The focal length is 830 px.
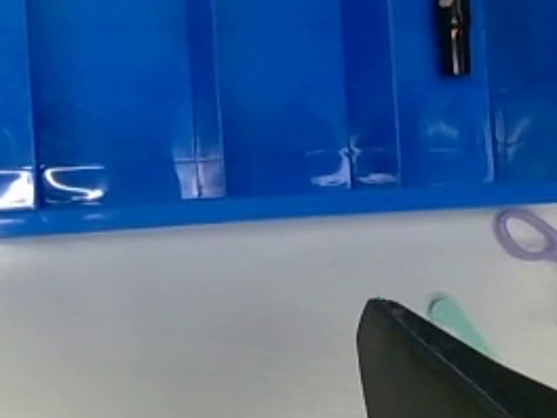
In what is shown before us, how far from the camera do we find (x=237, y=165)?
0.42m

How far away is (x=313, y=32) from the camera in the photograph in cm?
44.0

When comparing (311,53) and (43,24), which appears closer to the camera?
(43,24)

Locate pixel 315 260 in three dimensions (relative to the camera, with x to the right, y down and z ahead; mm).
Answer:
(18, 27, 440)

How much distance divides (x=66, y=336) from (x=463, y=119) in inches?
9.39

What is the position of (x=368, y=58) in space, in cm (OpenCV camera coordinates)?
(4.3, -7.4, 41.9)

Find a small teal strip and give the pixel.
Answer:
(444,309)

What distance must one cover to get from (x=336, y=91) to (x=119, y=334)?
16.9cm

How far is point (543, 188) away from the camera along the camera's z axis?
38.2 cm

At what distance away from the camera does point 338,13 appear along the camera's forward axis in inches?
17.47

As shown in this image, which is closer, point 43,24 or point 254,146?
point 43,24

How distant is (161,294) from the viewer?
41.6cm

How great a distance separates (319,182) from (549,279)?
14.3cm

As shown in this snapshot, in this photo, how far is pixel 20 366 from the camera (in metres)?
0.40

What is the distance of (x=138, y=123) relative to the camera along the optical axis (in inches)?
16.24

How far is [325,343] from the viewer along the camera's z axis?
44.1 centimetres

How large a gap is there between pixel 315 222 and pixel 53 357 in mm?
151

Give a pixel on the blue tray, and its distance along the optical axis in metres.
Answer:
(186, 214), 0.338 metres

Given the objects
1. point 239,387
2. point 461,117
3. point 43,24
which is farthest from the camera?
point 461,117
